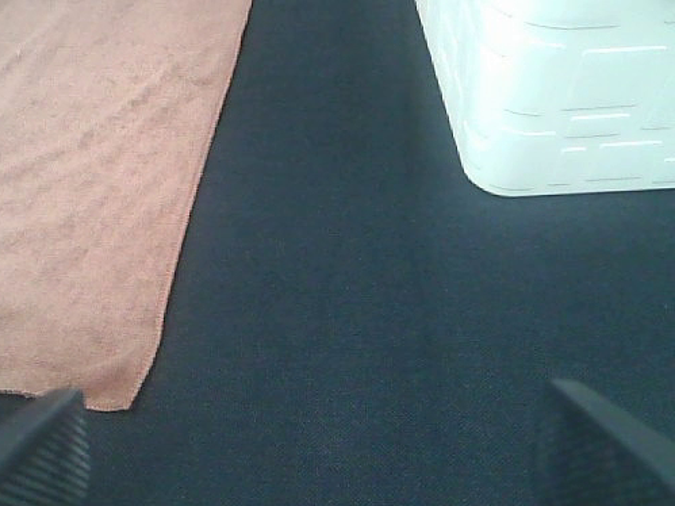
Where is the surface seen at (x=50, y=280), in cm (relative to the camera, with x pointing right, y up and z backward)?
(-18.3, -1.8, -42.6)

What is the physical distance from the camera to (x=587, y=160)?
435 mm

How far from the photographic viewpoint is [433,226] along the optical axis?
0.46 m

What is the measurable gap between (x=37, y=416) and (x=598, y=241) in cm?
40.5

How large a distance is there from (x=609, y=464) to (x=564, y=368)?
30.5cm

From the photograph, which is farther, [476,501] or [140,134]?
[140,134]

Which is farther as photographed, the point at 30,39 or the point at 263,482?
the point at 30,39

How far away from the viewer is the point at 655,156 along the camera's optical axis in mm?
434

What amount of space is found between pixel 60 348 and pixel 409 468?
8.36 inches

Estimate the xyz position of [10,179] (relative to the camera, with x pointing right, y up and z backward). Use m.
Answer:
(-0.237, 0.053, -0.483)

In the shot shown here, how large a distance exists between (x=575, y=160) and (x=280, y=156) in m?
0.20

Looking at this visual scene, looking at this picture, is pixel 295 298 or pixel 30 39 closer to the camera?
pixel 295 298

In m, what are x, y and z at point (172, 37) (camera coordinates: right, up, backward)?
(-0.147, 0.192, -0.600)

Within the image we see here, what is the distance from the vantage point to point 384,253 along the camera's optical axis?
1.453 feet

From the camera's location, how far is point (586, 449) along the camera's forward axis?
103 mm

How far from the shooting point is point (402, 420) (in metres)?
0.37

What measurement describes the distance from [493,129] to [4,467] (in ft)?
1.24

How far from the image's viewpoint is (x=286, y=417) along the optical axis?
368 mm

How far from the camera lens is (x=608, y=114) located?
0.40m

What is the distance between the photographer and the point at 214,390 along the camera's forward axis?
37.9 centimetres

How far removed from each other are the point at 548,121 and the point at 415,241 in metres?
0.11
